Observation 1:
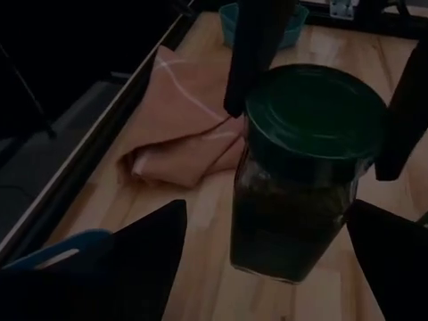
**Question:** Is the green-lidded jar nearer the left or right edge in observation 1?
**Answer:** right

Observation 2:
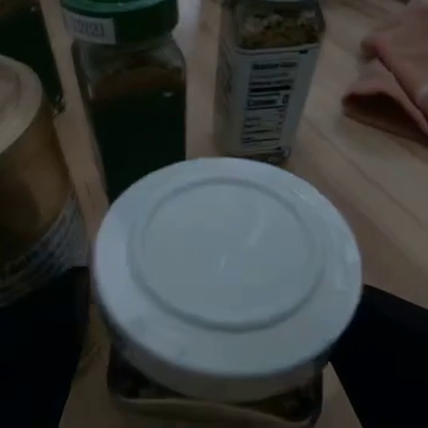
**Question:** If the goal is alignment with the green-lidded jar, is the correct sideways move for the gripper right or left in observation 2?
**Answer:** left

